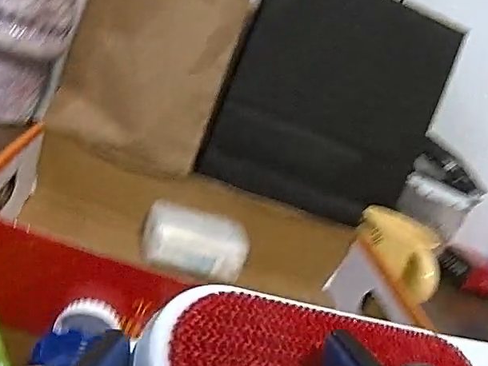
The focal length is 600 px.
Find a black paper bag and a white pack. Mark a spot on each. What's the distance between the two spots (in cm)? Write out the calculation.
Black paper bag: pixel (330, 96), depth ≈ 71.3 cm
White pack: pixel (194, 243), depth ≈ 50.7 cm
Difference across the image ≈ 22.2 cm
Depth difference = 71.3 - 50.7 = 20.6 cm
Straight-line distance = √(difference across the image² + depth difference²) = √(22.2² + 20.6²) = 30.3 cm
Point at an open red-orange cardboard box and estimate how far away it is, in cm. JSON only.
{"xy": [73, 276], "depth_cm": 33.3}
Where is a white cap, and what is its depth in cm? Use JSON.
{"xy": [86, 312], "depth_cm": 32.8}
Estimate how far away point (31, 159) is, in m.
0.508
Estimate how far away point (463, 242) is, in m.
0.897
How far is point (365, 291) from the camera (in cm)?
52.3
